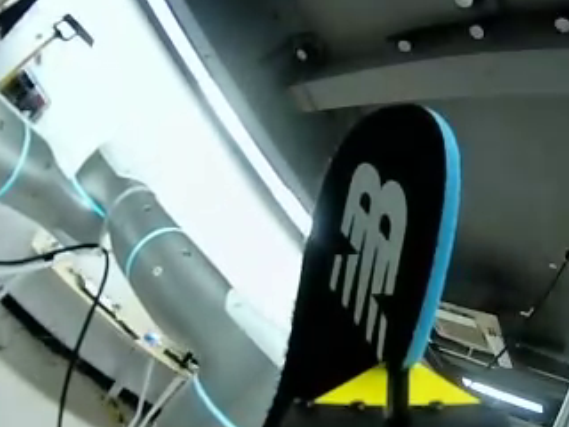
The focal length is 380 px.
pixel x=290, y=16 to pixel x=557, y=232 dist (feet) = 9
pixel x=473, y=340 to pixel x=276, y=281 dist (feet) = 7
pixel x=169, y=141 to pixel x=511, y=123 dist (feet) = 9
